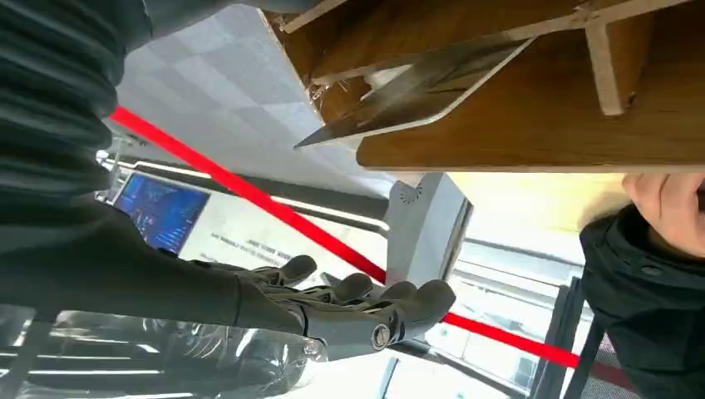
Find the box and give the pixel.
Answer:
(540, 124)

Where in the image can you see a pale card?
[405,99]

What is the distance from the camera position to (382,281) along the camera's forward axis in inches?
48.69
